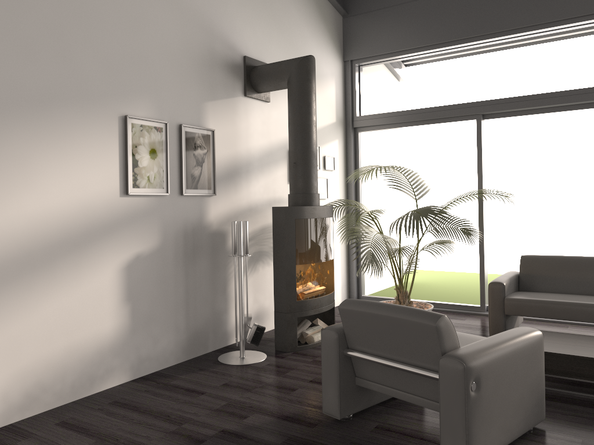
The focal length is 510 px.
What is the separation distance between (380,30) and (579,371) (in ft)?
14.5

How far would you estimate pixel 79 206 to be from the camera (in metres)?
3.41

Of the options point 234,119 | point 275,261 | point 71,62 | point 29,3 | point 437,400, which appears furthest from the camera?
point 234,119

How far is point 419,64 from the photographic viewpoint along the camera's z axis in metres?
8.01

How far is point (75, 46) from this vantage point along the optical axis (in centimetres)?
341

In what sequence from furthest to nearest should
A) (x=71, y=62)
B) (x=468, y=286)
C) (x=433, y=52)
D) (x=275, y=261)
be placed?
(x=468, y=286)
(x=433, y=52)
(x=275, y=261)
(x=71, y=62)

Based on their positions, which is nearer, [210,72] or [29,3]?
[29,3]

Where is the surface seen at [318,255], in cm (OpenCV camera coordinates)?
(19, 47, 455)

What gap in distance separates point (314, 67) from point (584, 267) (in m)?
3.08

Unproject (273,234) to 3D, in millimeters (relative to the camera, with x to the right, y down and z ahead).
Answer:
(-202, 274, 4425)

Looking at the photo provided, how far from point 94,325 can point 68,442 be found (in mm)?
879

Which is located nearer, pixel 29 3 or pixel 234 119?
pixel 29 3

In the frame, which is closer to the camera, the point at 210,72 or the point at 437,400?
the point at 437,400

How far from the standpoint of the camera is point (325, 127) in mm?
6145

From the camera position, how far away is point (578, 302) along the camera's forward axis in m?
4.14

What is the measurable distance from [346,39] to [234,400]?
4.75 metres

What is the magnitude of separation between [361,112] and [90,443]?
496 cm

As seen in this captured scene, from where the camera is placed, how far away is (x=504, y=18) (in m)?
5.48

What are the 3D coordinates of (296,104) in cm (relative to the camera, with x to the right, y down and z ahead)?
(0, -89, 462)

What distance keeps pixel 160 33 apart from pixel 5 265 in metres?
2.08

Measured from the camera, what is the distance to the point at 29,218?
3.13 m

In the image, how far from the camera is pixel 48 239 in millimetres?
3225

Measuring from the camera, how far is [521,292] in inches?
185
